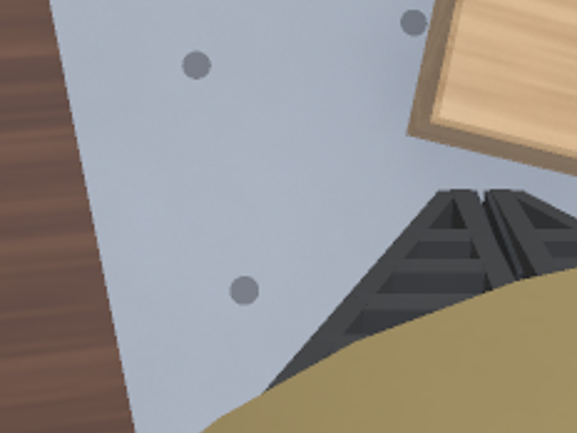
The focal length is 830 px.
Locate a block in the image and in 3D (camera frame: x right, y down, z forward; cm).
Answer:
(548,75), at (5.4, -2.9, 16.9)

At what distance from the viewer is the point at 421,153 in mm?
193

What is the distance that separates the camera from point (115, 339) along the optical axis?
0.19m

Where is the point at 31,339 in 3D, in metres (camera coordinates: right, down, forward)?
(-0.056, 0.026, 0.188)

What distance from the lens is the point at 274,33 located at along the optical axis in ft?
0.63

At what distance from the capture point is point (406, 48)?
0.634 ft

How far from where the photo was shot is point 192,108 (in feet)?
0.62

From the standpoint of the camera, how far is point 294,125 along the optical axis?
0.627ft

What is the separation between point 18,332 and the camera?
18.8 cm

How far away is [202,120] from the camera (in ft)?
0.62
